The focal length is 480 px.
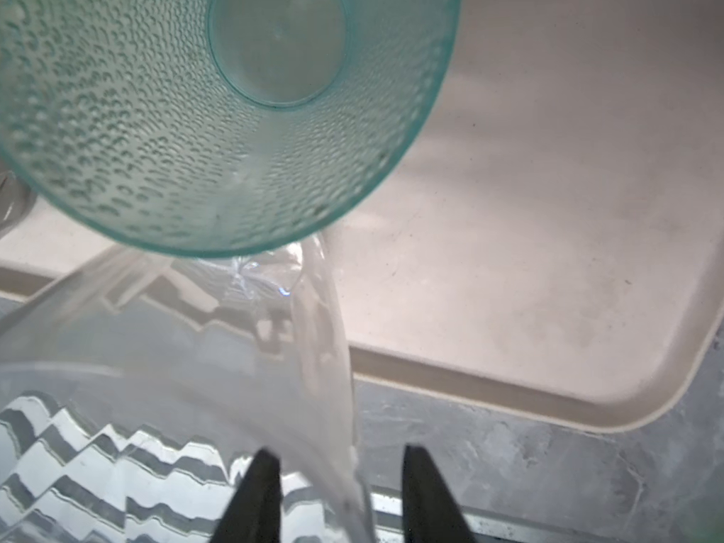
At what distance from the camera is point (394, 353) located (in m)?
0.223

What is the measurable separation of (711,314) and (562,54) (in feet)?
0.411

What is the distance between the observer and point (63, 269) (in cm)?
19.8

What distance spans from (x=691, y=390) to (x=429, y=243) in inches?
5.71

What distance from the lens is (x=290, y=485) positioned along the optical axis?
11.5 cm

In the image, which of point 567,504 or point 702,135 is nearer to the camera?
point 702,135

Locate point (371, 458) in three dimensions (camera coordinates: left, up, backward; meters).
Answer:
(-0.004, -0.083, -0.246)

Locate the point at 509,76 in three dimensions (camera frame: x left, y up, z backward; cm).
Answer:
(-5.7, 7.1, -17.9)

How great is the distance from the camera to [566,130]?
0.188 m

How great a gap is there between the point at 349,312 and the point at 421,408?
5.9 cm

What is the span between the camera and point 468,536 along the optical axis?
7.7cm

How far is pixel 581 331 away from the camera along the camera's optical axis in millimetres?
223

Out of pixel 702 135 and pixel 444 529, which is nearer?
pixel 444 529

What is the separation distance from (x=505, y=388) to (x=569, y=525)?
0.291 ft

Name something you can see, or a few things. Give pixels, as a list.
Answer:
- clear tumbler (68, 452)

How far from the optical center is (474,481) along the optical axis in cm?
25.5

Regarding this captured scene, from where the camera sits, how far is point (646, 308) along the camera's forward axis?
0.723ft

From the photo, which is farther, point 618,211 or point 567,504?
point 567,504
